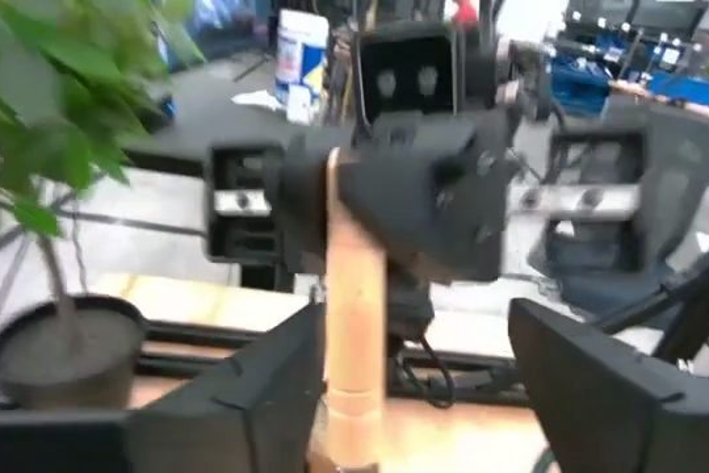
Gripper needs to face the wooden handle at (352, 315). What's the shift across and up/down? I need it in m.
Left 0.016 m and down 0.003 m.
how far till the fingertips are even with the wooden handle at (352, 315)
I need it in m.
Approx. 0.005 m.
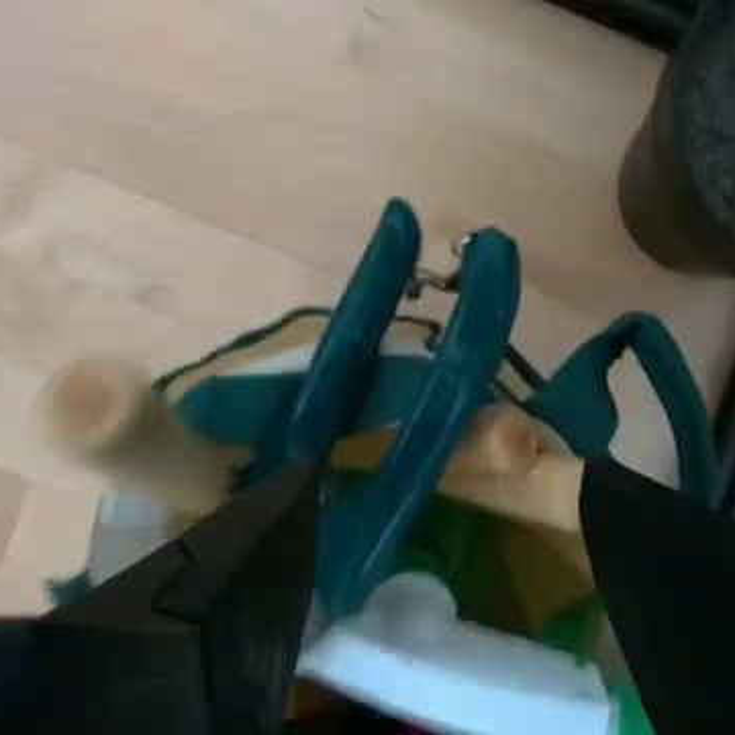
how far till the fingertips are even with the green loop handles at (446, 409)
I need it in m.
Approx. 0.049 m.
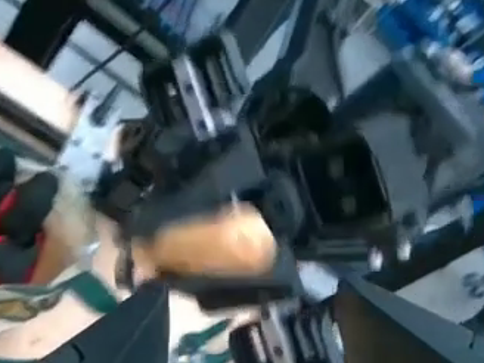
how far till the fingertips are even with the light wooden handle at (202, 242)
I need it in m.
Approx. 0.068 m.
